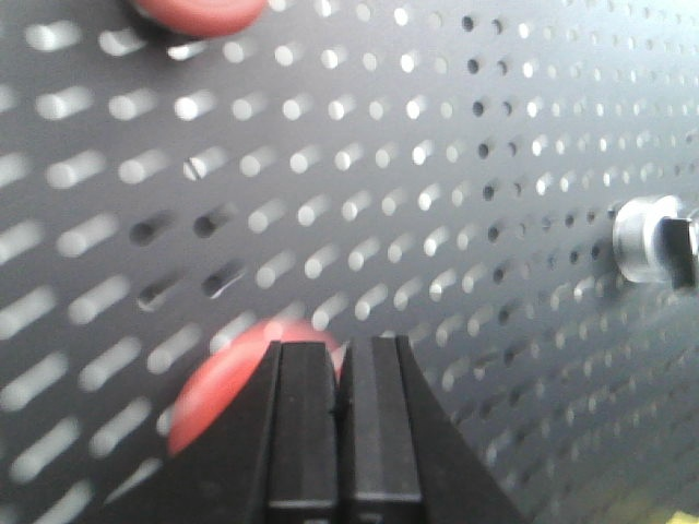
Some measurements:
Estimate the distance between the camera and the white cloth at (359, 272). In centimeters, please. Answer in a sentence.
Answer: I'd need a view that shows the white cloth, and this one doesn't.
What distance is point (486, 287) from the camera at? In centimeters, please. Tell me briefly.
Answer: 20.6 centimeters.
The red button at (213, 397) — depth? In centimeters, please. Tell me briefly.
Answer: Approximately 14.0 centimeters.
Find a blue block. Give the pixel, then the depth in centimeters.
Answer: I can't answer that: there isn't a blue block in the photo.
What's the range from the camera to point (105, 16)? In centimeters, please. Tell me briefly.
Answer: Close to 13.7 centimeters.
